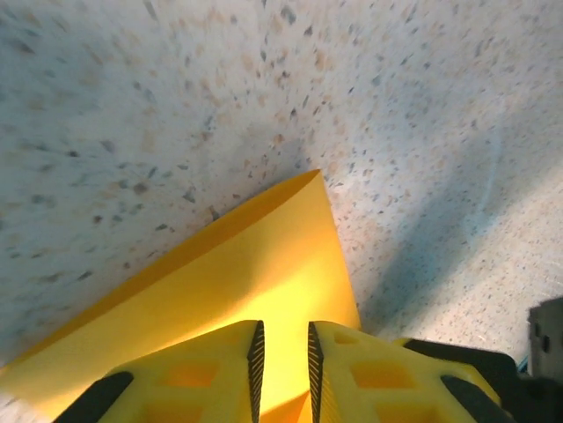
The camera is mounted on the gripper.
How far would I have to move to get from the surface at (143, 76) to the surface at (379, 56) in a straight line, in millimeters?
76 mm.
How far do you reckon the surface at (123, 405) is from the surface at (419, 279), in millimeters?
155 mm.
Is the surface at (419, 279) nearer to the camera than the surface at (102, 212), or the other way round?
The surface at (102, 212).
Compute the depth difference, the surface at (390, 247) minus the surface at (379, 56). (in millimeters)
38 mm.
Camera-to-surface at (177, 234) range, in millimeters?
92 mm.
